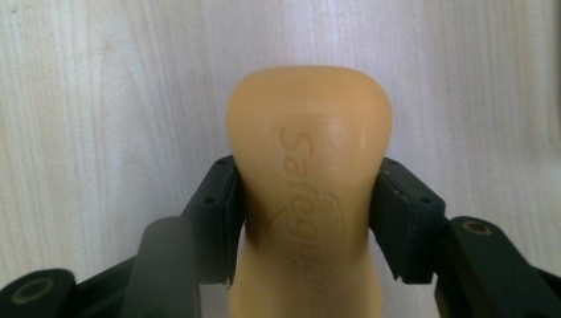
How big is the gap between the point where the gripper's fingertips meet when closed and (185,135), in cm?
4.8

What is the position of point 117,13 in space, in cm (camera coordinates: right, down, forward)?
(-6.2, -5.5, 10.9)

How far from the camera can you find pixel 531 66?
10.5cm

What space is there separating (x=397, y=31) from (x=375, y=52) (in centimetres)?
1.1

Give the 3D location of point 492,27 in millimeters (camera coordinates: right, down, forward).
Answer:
(78, -48, 104)

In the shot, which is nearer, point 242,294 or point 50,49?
point 242,294

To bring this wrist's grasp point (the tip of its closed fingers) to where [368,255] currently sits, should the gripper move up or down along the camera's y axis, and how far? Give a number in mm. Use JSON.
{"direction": "down", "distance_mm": 21}

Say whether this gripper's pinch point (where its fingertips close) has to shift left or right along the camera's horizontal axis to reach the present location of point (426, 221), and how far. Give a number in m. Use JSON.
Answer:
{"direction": "right", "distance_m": 0.026}

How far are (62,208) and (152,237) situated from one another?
8.4 cm

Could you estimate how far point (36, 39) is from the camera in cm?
11.2

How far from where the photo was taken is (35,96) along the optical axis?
11.5 cm

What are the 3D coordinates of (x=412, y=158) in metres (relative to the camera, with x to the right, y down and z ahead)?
(0.051, 0.000, 0.110)

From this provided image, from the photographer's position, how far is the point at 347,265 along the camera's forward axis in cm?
7.7

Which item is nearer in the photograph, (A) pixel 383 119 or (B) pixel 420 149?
(A) pixel 383 119

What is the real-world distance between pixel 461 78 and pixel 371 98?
0.058 meters

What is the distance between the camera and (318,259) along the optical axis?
0.247 feet

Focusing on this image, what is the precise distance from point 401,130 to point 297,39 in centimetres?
5.2

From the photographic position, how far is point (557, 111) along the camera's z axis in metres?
0.106

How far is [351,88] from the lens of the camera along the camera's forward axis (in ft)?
0.234

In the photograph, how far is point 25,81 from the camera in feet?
0.375

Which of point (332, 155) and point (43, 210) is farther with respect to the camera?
point (43, 210)

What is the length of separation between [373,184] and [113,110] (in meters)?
0.102

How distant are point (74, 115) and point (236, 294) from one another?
9.5 cm

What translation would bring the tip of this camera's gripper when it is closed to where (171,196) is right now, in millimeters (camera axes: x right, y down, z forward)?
(-53, 9, 4)

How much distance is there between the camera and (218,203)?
2.73 inches
